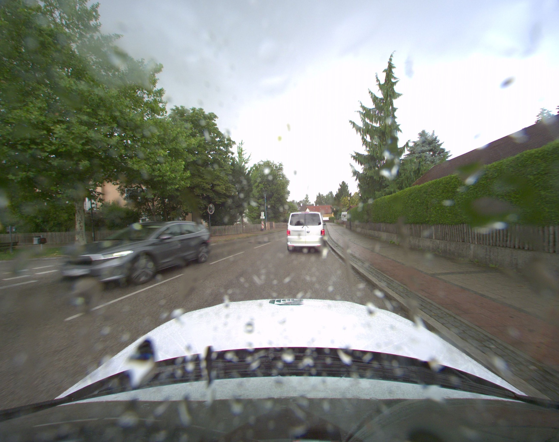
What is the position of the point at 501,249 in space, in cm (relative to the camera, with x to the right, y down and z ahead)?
(535, 72, 512)

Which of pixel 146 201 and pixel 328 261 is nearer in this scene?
pixel 328 261

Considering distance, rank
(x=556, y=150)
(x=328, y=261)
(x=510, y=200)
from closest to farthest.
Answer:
(x=556, y=150), (x=510, y=200), (x=328, y=261)

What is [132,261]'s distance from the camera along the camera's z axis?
5.33 meters

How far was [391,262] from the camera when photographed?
6.48 metres

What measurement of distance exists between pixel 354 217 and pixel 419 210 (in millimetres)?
13649

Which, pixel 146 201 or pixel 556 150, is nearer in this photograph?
pixel 556 150

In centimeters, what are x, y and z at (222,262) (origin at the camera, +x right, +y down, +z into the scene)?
(-235, 162, 810)

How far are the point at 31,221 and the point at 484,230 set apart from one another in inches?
1150

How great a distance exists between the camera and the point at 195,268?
7.08 metres

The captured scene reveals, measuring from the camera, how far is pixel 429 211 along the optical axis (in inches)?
305

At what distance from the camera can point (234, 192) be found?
2114cm

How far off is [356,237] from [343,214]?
30.8 m

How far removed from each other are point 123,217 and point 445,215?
22217mm

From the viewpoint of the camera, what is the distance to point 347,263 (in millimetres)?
7247

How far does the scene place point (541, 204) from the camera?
424 cm

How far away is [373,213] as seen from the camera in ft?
47.3

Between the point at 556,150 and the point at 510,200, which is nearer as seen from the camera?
the point at 556,150

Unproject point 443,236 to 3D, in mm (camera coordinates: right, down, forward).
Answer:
(5500, 580, 7193)

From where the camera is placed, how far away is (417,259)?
262 inches

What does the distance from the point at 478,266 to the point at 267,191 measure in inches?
1430

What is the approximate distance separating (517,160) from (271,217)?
3691cm

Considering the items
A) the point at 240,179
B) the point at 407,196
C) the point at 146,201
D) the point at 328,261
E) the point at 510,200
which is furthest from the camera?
the point at 240,179
